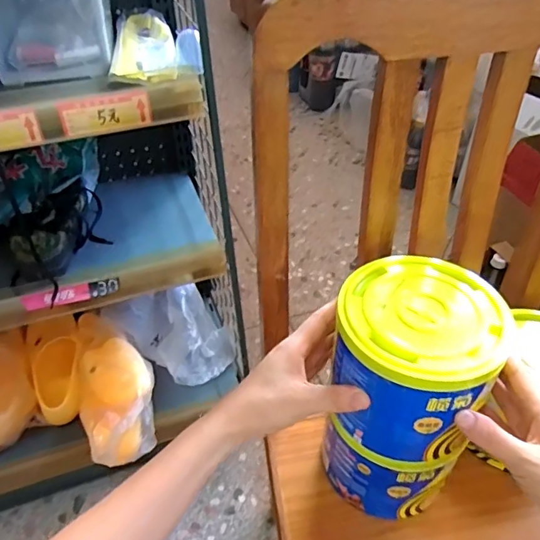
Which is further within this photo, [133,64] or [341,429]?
[133,64]

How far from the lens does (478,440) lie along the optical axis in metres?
0.366

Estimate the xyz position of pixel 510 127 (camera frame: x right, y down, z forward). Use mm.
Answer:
(206, -122, 422)

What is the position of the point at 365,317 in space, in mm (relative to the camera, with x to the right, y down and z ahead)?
(75, 37, 387)

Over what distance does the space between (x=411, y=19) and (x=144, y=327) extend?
0.736 metres

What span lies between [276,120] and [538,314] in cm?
38.1

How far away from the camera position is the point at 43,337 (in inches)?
35.61

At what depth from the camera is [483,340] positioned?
37.3 cm

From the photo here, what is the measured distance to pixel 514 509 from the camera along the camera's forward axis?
503 millimetres

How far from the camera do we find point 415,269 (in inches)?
16.78

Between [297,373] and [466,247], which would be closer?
[297,373]

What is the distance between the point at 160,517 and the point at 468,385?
0.812ft

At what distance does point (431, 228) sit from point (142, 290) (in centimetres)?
43.0

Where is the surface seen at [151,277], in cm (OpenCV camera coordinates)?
(-17.1, 1.1, 71.0)

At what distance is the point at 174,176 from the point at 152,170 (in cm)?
4.1

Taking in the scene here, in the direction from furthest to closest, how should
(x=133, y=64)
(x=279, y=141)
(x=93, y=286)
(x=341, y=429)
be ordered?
(x=93, y=286) → (x=133, y=64) → (x=341, y=429) → (x=279, y=141)

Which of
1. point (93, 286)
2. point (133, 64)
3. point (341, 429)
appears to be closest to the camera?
point (341, 429)

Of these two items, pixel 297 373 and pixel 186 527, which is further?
pixel 186 527

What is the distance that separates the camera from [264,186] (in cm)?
40.7

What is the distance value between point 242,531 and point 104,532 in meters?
0.605

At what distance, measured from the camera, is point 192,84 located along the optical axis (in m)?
0.569

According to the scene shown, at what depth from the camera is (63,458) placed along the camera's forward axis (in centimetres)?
84.5

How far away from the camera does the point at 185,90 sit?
56.8 cm
